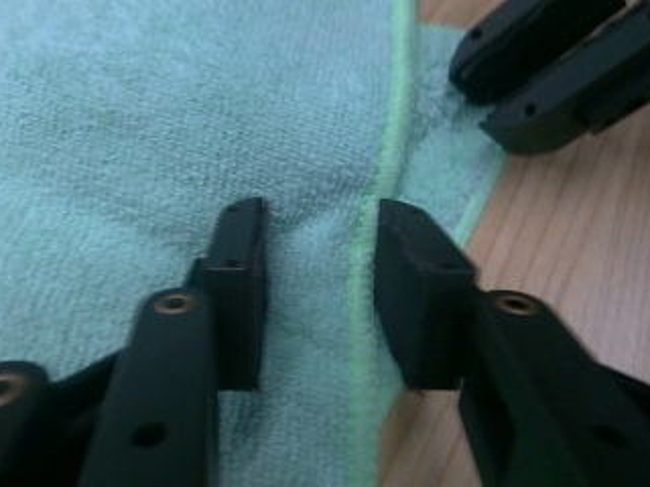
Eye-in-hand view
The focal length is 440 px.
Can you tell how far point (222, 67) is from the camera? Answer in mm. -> approx. 107 mm
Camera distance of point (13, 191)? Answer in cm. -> approx. 9.4 cm
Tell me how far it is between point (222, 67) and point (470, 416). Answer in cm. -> approx. 9.3 cm
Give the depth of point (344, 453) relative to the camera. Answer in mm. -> approx. 85 mm
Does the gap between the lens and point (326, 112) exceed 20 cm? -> no
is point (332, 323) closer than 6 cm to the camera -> no
